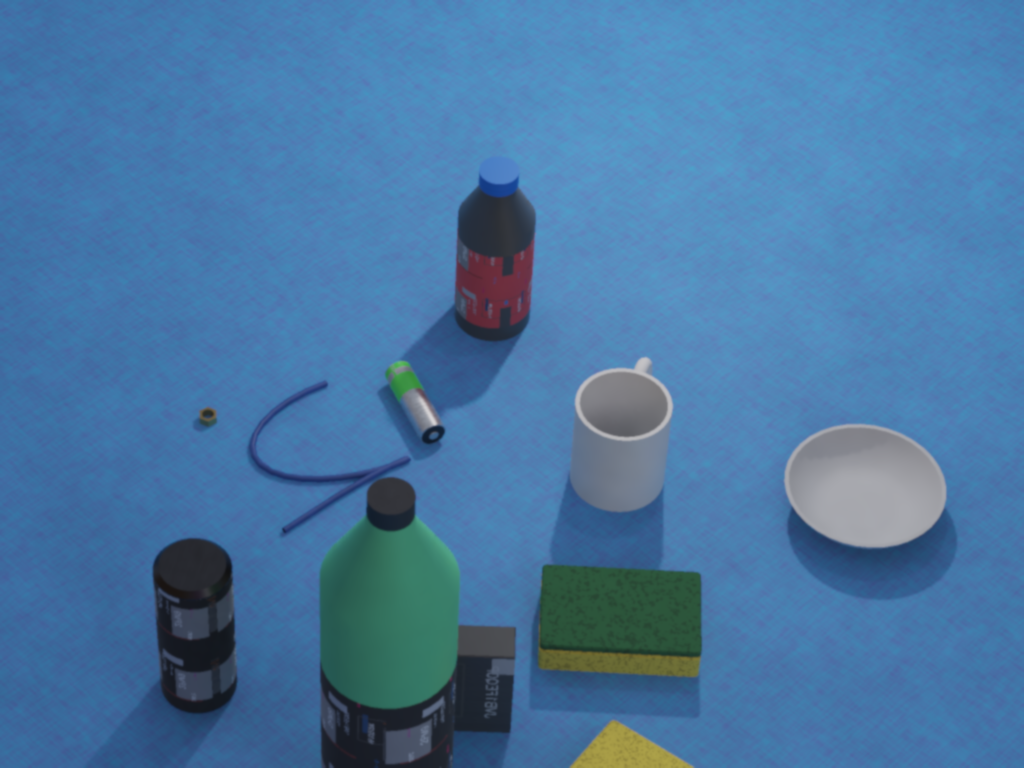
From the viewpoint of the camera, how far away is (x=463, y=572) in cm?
224.6

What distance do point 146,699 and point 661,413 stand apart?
0.431 metres

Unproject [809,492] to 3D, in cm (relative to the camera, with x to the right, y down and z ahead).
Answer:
(22.0, 8.0, 230.0)

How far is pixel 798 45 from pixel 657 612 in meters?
0.657

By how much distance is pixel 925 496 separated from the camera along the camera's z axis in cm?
229.4

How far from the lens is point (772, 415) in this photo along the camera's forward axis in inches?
92.95

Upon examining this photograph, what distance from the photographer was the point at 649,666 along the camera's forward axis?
218.1cm

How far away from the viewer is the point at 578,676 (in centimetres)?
218.7

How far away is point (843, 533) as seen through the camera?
227.9 cm

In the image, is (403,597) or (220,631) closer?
(403,597)

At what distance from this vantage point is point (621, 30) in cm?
265.3

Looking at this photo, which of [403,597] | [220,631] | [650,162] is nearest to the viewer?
[403,597]

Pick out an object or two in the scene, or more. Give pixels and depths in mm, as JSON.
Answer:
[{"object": "nut", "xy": [208, 413], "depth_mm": 2337}, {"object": "battery", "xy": [415, 402], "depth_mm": 2328}]

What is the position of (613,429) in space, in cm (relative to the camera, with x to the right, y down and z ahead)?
(7.6, 3.4, 232.4)

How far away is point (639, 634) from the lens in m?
2.177

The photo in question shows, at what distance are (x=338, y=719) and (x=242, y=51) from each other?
798 mm

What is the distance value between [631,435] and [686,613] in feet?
0.610

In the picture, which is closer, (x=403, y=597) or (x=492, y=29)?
(x=403, y=597)
